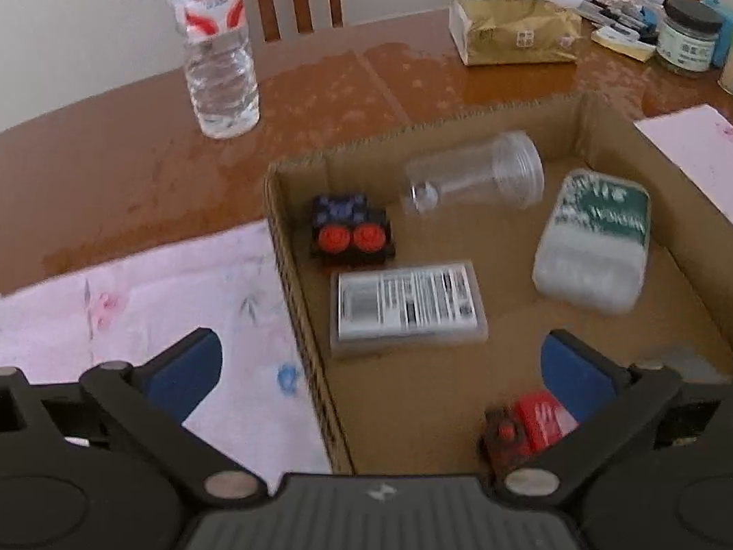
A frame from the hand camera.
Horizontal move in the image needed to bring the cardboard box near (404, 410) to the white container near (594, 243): right.
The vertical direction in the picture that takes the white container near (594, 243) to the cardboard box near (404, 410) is down.
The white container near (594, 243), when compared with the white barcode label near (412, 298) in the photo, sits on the right.
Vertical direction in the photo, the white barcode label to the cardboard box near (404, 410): down.
